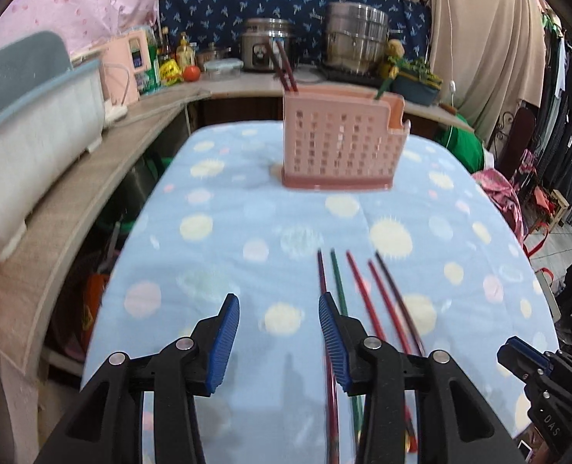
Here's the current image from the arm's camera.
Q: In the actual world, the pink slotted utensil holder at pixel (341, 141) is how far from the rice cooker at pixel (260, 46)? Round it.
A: About 31 inches.
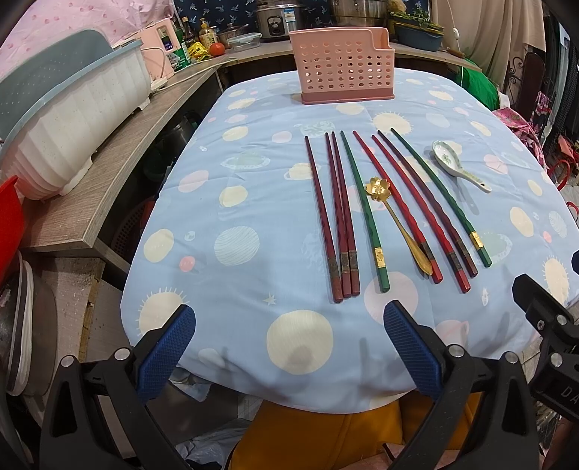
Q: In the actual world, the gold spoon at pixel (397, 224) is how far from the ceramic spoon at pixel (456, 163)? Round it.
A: About 6 inches.
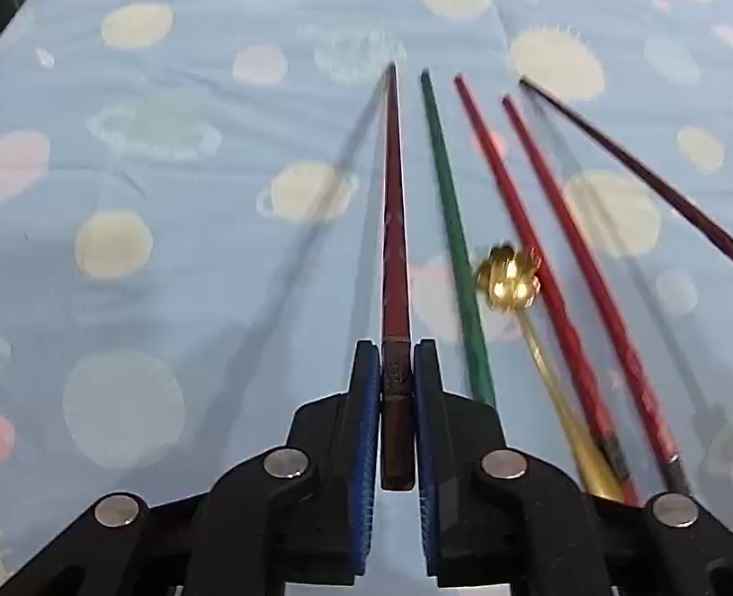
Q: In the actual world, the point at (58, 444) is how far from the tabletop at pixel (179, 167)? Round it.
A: About 5 inches.
